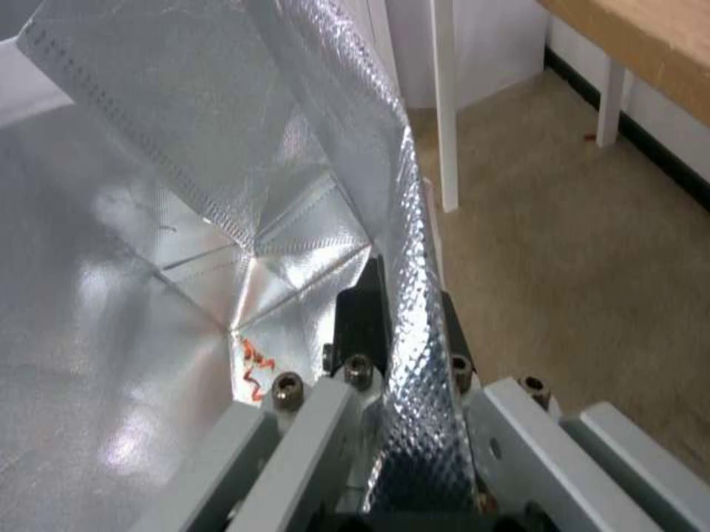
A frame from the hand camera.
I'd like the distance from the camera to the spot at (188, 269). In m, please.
about 0.265 metres
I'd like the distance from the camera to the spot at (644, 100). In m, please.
about 1.040 metres
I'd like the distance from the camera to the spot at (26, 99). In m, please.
about 0.200 metres
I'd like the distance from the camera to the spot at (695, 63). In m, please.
about 0.169 metres
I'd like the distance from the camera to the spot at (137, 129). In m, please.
about 0.214 metres
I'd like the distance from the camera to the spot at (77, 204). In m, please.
about 0.222 metres
